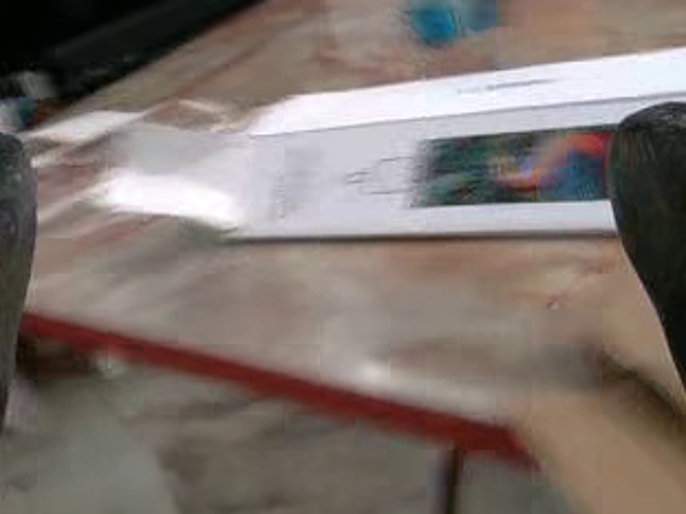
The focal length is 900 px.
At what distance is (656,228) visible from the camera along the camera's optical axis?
94 mm

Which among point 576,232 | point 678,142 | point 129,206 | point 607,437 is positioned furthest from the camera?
point 129,206

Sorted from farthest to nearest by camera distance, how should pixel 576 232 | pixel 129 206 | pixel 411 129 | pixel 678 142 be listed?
pixel 129 206, pixel 411 129, pixel 576 232, pixel 678 142

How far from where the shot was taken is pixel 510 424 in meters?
0.235

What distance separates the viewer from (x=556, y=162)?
0.318 metres

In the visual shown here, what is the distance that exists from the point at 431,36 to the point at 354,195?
6.30 inches

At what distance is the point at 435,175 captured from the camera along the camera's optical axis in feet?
1.123

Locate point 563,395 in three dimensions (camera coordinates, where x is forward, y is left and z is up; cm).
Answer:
(20.6, -4.8, -3.1)

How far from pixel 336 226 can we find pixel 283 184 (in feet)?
0.114

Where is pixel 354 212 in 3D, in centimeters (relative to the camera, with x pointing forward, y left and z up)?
(35.3, -0.3, 1.8)

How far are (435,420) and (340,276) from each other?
0.323ft

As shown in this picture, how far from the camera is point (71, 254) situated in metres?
0.426

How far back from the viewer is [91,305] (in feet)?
1.217

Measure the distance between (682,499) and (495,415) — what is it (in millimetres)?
70

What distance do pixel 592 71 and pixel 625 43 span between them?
16.3cm

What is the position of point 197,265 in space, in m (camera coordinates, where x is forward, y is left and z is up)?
(0.378, 0.063, -0.003)

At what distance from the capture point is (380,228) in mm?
345

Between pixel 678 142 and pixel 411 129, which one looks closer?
pixel 678 142

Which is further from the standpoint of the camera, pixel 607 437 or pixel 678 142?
pixel 607 437

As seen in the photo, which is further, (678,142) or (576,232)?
(576,232)

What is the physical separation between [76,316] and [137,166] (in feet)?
0.267

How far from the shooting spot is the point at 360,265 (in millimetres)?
338

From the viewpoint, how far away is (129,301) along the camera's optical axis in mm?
366
